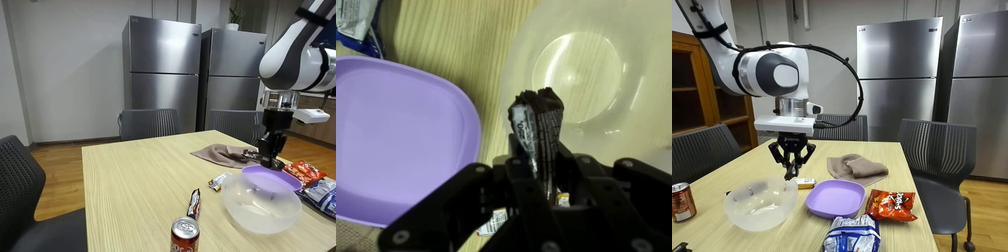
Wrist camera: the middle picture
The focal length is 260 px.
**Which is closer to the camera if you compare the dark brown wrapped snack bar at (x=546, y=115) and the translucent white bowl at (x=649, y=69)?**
the dark brown wrapped snack bar

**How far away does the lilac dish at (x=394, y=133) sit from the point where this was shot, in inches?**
11.1 in

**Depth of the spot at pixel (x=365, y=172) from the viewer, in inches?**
11.4 in

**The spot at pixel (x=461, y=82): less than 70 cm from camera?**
yes

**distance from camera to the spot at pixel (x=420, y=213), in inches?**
3.5 in

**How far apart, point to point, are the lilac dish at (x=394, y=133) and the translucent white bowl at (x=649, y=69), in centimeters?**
30.2 cm

